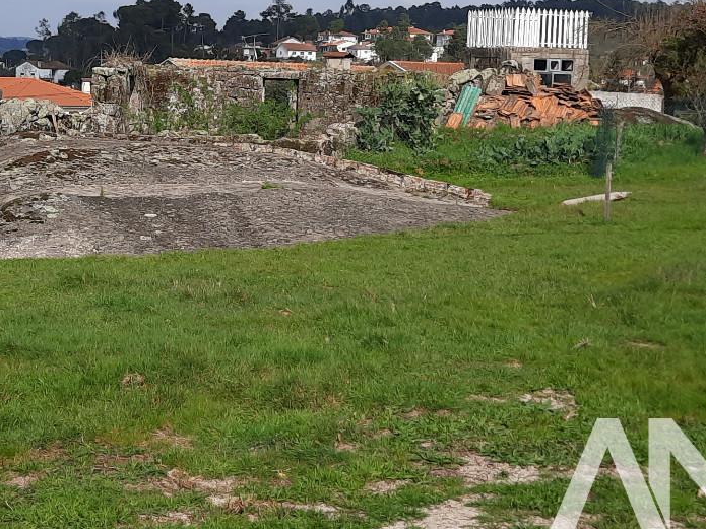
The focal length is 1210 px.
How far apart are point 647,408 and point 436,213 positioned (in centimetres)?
949

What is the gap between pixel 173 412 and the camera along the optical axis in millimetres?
6700

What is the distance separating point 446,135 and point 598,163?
140 inches

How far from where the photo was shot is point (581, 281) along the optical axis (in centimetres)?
1081

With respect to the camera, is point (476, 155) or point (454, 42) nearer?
point (476, 155)

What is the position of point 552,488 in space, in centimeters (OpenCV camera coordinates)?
(87, 100, 563)

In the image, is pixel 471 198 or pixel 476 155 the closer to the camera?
pixel 471 198

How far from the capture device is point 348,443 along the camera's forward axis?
625cm

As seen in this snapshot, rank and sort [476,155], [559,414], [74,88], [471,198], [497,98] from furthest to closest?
[74,88] > [497,98] > [476,155] > [471,198] > [559,414]

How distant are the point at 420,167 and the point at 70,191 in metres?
8.77

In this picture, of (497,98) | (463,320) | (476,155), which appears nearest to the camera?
(463,320)

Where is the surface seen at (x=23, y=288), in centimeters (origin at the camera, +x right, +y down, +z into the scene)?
(-285, 22, 1027)

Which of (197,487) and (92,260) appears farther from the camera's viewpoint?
(92,260)

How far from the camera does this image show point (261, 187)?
54.4ft

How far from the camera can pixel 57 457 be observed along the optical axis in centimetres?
599

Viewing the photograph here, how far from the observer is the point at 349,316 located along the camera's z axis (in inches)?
360

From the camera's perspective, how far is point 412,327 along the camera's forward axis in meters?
8.76

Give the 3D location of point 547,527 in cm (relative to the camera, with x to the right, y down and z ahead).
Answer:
(78, 107, 517)

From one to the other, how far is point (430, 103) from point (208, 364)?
16927mm

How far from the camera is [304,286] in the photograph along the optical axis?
10498 millimetres

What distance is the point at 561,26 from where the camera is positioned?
44421mm

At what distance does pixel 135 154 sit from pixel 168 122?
5.90 meters

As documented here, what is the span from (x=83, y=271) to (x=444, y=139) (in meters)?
14.2
